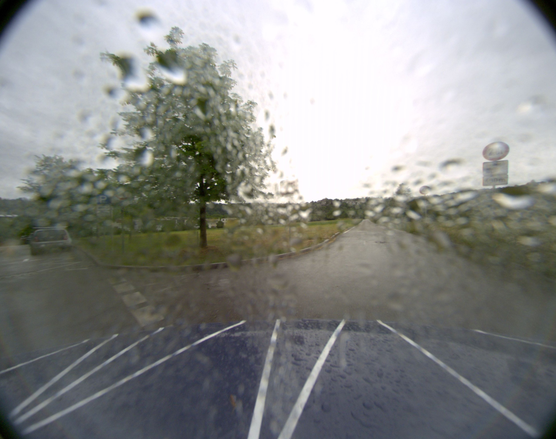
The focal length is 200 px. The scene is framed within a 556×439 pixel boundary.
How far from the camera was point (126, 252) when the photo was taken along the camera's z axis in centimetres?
1007

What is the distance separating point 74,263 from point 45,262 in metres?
1.94

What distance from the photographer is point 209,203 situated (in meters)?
7.81

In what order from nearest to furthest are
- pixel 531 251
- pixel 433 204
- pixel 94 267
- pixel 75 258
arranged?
pixel 531 251, pixel 94 267, pixel 75 258, pixel 433 204

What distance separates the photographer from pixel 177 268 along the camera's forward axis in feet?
21.2

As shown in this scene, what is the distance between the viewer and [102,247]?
42.9 feet

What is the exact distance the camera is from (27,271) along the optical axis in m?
7.38

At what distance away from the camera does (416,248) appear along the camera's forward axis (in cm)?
724

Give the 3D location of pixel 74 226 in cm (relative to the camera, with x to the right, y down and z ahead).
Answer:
(-2584, 66, 2463)

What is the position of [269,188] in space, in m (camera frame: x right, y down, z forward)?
(-0.38, -1.31, 7.74)

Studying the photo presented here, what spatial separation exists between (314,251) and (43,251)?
1611 centimetres

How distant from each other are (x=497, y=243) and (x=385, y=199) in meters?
76.6

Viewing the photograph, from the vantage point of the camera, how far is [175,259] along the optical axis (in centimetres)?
765

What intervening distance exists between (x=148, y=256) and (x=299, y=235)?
323 inches

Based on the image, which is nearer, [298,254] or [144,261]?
[298,254]

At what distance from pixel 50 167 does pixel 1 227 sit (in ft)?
212

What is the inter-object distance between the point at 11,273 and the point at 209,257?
7.05 m

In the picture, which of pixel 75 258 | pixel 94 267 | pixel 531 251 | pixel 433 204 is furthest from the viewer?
pixel 433 204

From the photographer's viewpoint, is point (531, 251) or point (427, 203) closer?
point (531, 251)

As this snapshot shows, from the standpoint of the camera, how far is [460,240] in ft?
21.3

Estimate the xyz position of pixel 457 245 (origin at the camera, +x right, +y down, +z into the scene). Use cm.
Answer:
(686, 90, 749)

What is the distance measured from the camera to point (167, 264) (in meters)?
7.16

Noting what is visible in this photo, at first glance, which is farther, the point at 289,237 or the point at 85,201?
the point at 85,201
